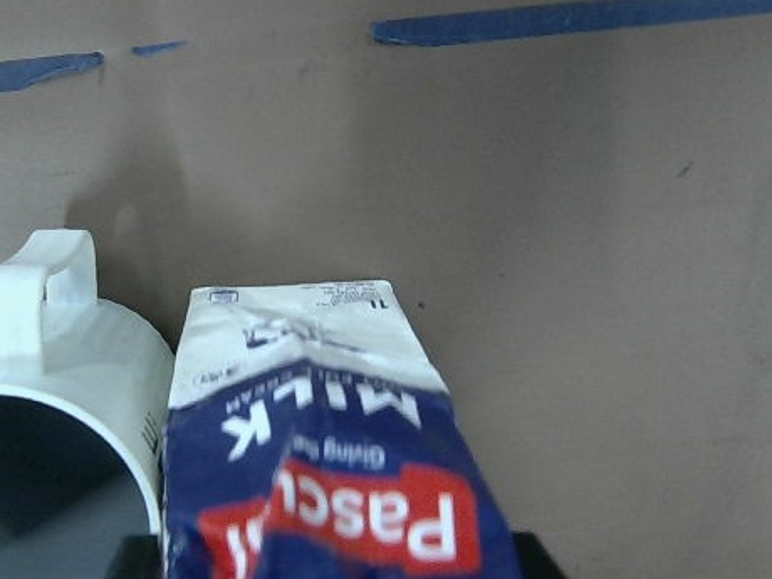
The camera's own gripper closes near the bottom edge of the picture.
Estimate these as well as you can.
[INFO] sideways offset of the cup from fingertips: 10.1 centimeters left
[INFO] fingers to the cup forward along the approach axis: 9.8 centimeters
